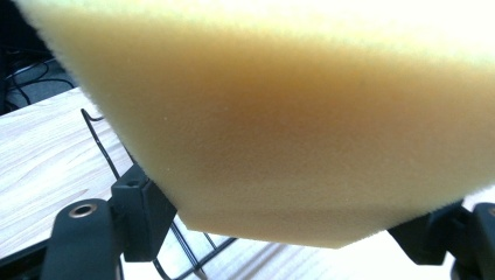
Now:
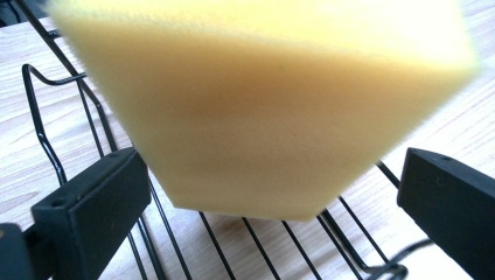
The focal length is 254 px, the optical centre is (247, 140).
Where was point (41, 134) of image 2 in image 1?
[97, 141]
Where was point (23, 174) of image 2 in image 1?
[77, 180]
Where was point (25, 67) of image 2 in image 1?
[82, 109]
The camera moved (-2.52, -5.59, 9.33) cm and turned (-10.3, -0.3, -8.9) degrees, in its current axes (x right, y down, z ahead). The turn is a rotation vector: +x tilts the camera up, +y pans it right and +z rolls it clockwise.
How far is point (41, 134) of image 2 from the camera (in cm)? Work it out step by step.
Same point in image 1: (97, 141)
Lens distortion: small
With the camera's turn undone = (97, 141) rotated by (10.3, 0.3, 8.9) degrees = (100, 71)
Disparity in y = 71 − 134 = -63 px
Pixels from centre = 71 − 140 = -69 px
Depth = (focal length × move down − pixels from centre × move ahead) / disparity = (254 × (-5.59) − (-69) × 9.33) / (-63) = (-1419.86 − (-643.77)) / (-63) = -776.09 / (-63) = 12.3 cm
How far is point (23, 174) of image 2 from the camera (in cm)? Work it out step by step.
Same point in image 1: (77, 180)
Lens distortion: small
With the camera's turn undone = (77, 180) rotated by (10.3, 0.3, 8.9) degrees = (79, 108)
Disparity in y = 108 − 174 = -66 px
Pixels from centre = 108 − 140 = -32 px
Depth = (focal length × move down − pixels from centre × move ahead) / disparity = (254 × (-5.59) − (-32) × 9.33) / (-66) = (-1419.86 − (-298.56)) / (-66) = -1121.3 / (-66) = 17.0 cm
